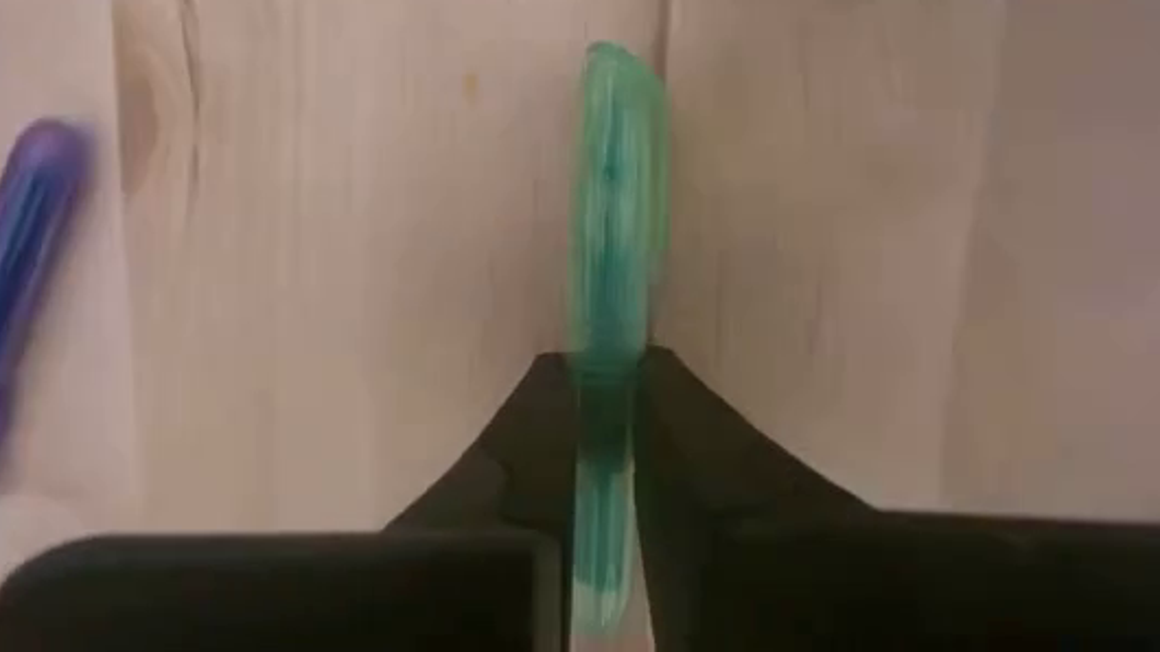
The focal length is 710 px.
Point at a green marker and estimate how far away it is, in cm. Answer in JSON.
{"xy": [622, 178], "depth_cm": 10.5}
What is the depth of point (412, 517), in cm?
6.1
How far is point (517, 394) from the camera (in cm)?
8.9
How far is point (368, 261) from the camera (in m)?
0.123
